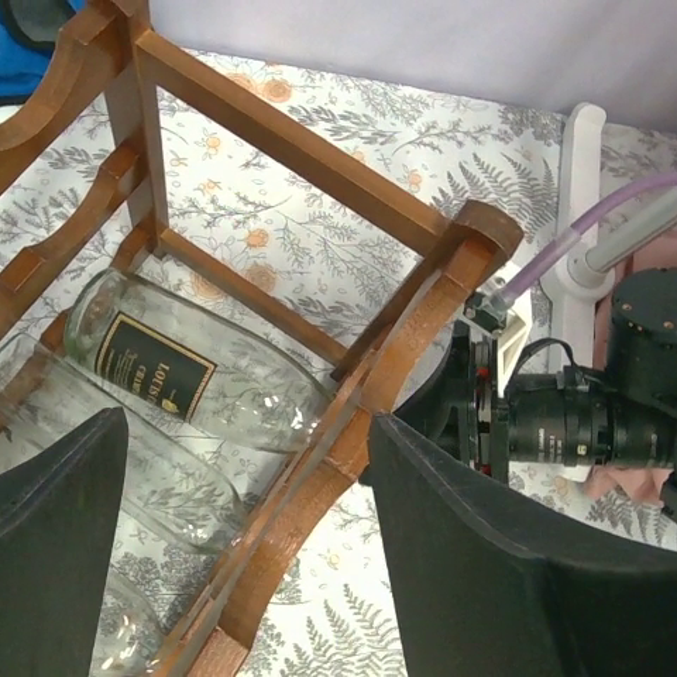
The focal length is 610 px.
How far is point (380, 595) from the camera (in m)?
0.465
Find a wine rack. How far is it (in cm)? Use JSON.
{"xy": [117, 59], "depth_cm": 29.9}
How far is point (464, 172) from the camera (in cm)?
58.9
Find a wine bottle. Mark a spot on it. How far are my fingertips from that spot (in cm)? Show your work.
Where the fingertips would meet: pixel (250, 421), depth ≈ 14.9 cm
Wine bottle: pixel (175, 356), depth ≈ 42.4 cm
Forward = object depth − fingertip depth = 42.4 − 14.9 = 27.5 cm
Right of the fingertips ≈ -5.7 cm
Down from the fingertips ≈ -1.1 cm
Distance = √(forward² + right² + down²) = √(27.5² + (-5.7)² + (-1.1)²) = 28.1 cm
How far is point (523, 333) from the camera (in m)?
0.342
